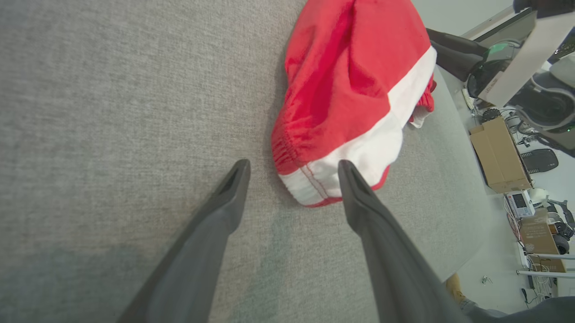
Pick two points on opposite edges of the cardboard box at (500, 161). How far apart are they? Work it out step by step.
Physical span ≈ 65.7 cm
Edges: (483, 124), (513, 190)
Span in the image = √((513 − 483)² + (190 − 124)²) = 72 px
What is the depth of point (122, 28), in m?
0.10
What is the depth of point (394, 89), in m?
0.16
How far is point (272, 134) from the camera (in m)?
0.12
